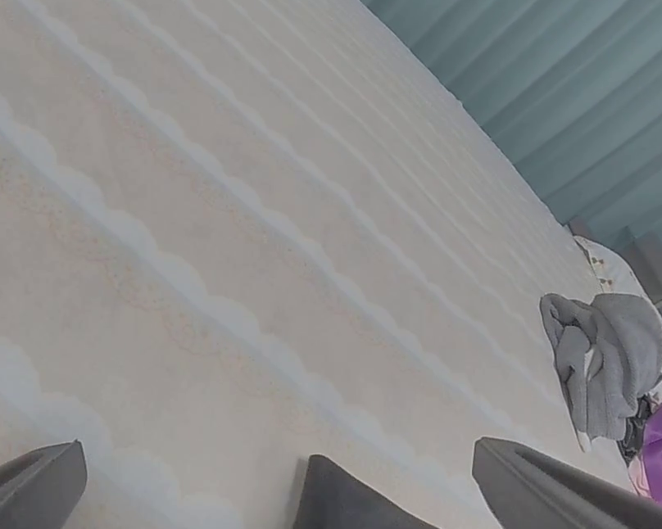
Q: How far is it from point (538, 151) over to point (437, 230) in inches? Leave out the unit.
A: 50.9
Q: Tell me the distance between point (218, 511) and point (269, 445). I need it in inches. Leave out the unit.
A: 1.4
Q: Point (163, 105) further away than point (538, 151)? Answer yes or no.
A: no
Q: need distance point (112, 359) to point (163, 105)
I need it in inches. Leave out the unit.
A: 6.0
